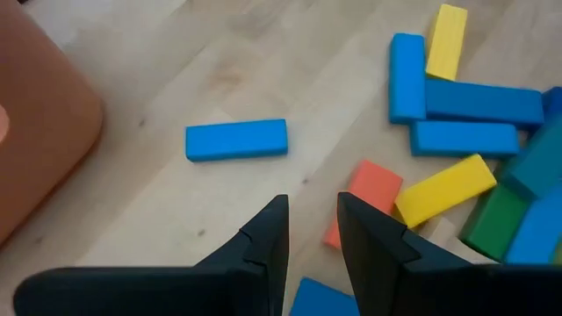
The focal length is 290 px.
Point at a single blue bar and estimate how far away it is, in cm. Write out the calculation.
Location: (236, 140)
Opposite edges: (185, 144), (287, 136)
Size in pixels = sqrt((287 - 185)^2 + (144 - 136)^2) = 102 px
Real size ≈ 7.4 cm
Distance = focal length * real size / size in pixels = 290 * 7.4 / 102 = 21.0 cm
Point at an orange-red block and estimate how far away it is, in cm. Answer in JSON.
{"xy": [376, 185], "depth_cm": 18.7}
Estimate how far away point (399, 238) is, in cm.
6.9
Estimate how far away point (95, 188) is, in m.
0.211
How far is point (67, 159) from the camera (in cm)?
19.8
